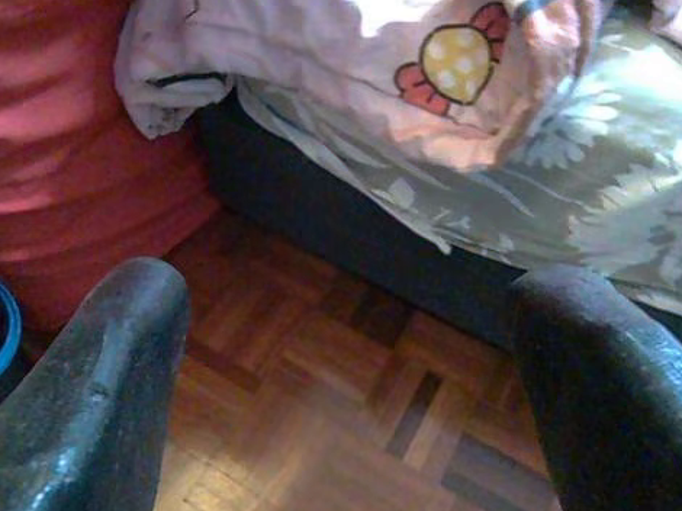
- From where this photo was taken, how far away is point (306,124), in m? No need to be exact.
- About 0.67 meters
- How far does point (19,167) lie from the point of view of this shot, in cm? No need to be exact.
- About 60 centimeters
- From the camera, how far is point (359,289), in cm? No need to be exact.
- About 88 centimeters
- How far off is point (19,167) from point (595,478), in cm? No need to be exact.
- About 66 centimeters
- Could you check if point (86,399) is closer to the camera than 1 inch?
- No
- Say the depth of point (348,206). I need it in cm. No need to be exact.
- About 74 centimeters
